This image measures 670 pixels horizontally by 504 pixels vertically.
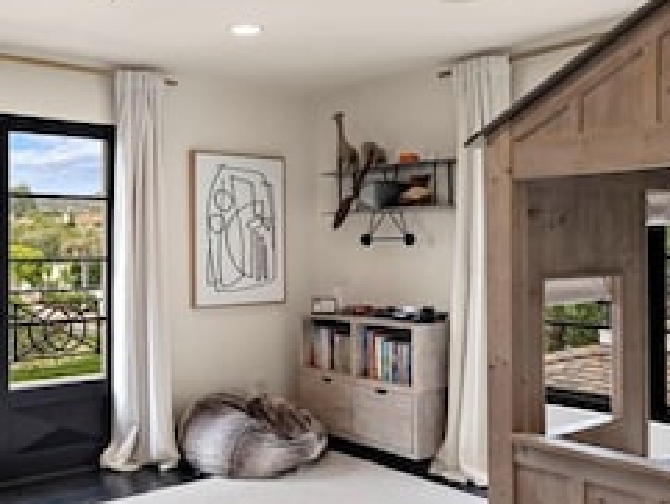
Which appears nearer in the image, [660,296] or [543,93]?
[543,93]

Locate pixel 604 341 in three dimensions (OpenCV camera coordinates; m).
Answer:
(1.49, 0.51, 4.57)

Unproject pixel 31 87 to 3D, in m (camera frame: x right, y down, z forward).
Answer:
(-1.84, -0.99, 4.29)

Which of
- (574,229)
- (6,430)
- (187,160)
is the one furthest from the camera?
(187,160)

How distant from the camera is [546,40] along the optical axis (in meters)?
4.39

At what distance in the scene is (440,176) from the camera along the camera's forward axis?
4.91 metres

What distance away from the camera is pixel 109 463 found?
4.56 metres

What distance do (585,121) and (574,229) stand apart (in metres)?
0.40

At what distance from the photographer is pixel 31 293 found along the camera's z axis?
14.3ft

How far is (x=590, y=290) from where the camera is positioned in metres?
4.34

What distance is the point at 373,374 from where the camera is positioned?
506 cm

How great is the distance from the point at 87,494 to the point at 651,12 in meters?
3.66

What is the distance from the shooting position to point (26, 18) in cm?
360

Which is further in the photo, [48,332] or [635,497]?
[48,332]

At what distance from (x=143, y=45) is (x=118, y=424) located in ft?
7.66

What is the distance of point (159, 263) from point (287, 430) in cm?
134

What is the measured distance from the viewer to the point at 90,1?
3394mm

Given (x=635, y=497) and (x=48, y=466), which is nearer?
(x=635, y=497)

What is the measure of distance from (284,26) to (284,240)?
199cm

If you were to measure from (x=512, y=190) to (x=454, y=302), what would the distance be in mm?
2598

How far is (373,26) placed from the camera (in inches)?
159

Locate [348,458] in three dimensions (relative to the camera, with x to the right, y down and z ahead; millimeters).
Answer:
(53, 1344, 4982)

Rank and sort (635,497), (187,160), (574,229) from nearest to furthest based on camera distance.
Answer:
(635,497), (574,229), (187,160)
